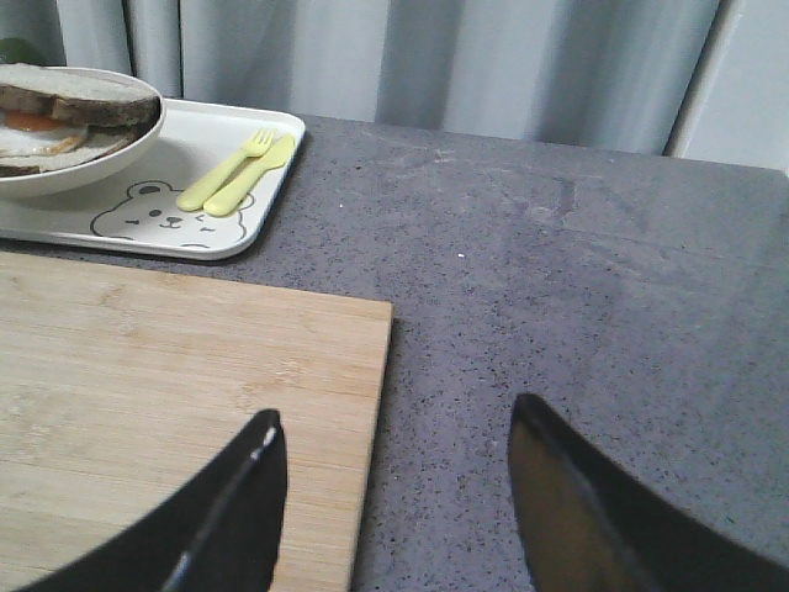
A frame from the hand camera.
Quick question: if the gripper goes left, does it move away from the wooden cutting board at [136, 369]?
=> No
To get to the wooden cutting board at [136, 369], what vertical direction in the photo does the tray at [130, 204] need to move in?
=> Down
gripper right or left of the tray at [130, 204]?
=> Right
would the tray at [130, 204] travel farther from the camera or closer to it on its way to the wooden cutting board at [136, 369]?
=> Closer
